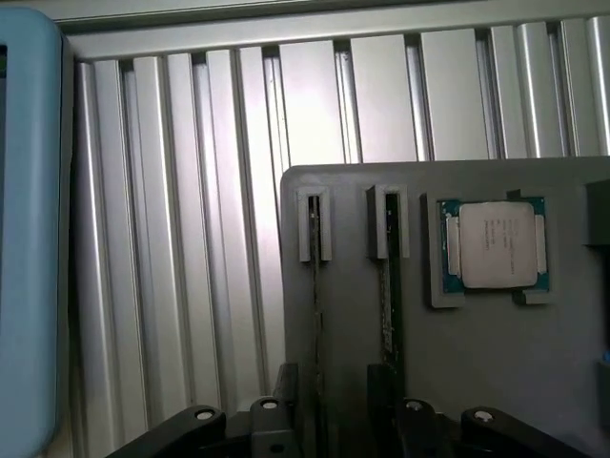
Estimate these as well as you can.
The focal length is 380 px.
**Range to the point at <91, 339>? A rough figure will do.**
About 202 millimeters from the camera.

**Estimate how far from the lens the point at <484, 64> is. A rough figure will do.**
Around 211 millimeters.

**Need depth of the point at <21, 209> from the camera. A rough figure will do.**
Estimated at 169 millimeters.

